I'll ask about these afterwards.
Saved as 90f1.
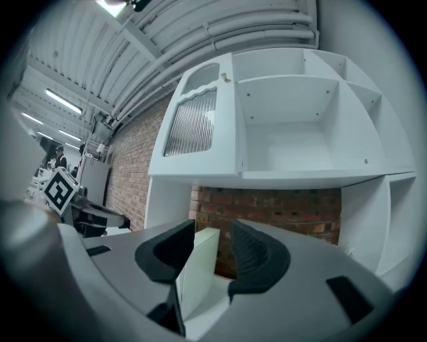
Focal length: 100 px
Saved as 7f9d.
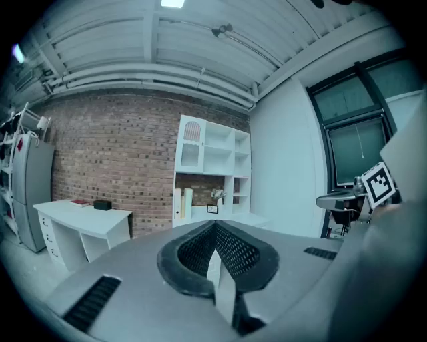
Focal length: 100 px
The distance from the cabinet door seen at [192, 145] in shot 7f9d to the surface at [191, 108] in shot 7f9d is 79.5 cm.
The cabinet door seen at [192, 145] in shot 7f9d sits 107.1 cm from the camera.
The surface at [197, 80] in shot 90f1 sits 37.3 cm from the camera.
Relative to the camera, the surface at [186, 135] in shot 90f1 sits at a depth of 28.7 cm.
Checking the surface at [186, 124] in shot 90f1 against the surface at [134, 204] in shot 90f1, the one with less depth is the surface at [186, 124] in shot 90f1.
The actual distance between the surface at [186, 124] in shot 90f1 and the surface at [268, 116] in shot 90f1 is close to 36.6 cm.
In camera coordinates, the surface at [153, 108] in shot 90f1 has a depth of 126.3 cm.
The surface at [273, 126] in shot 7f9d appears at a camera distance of 138.9 cm.
